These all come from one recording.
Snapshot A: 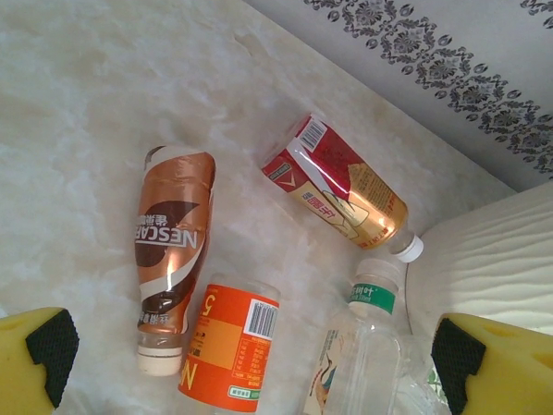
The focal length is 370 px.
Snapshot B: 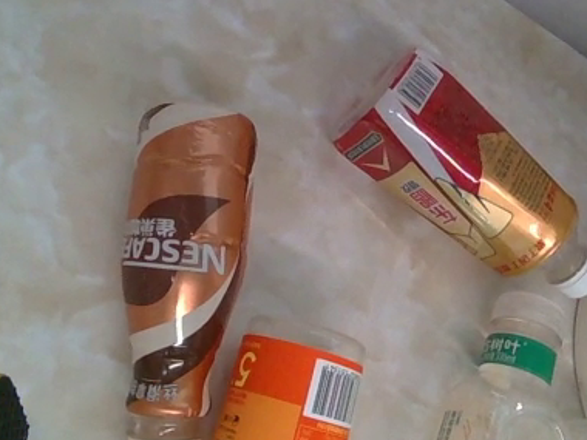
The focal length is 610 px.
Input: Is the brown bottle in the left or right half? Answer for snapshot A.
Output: Left.
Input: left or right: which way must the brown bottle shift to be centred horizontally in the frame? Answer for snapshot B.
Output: Right.
